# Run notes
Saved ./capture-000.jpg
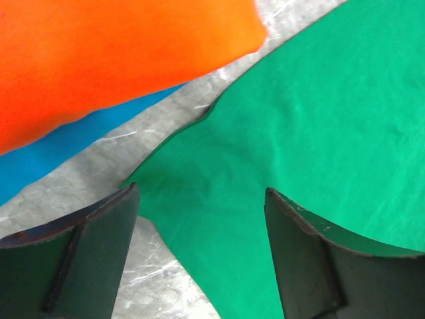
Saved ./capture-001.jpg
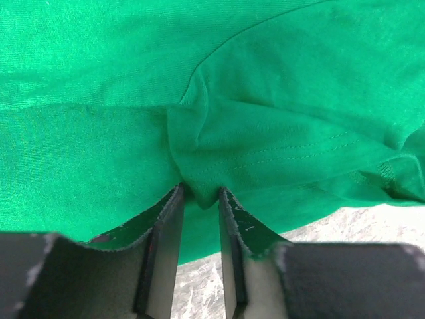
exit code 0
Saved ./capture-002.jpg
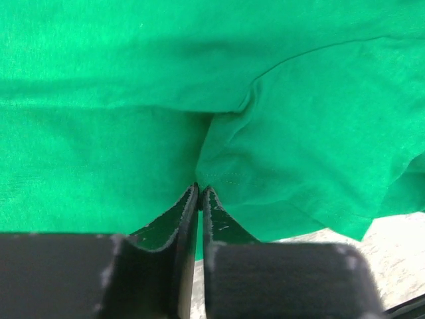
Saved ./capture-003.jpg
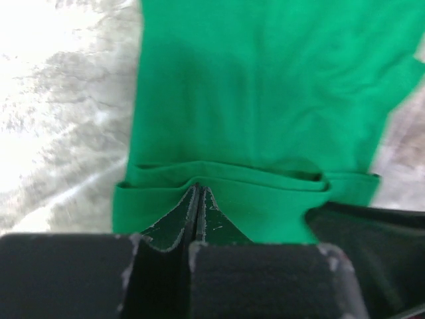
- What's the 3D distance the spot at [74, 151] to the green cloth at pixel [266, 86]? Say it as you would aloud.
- twelve centimetres
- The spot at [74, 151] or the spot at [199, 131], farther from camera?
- the spot at [199, 131]
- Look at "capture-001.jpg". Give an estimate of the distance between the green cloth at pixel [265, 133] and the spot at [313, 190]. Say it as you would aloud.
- seven centimetres
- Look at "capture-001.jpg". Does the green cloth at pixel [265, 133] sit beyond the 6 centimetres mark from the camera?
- yes
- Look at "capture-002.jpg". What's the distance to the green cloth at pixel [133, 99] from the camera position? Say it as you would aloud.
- thirteen centimetres
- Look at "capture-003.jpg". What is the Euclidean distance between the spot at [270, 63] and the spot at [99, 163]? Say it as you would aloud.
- twelve centimetres
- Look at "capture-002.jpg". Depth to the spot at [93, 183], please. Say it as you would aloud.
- fifteen centimetres
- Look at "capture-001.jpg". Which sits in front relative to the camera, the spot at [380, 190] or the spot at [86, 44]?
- the spot at [86, 44]
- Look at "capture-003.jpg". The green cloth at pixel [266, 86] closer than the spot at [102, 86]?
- no
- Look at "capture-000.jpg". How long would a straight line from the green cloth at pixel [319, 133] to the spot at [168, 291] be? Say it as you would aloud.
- twenty-three centimetres
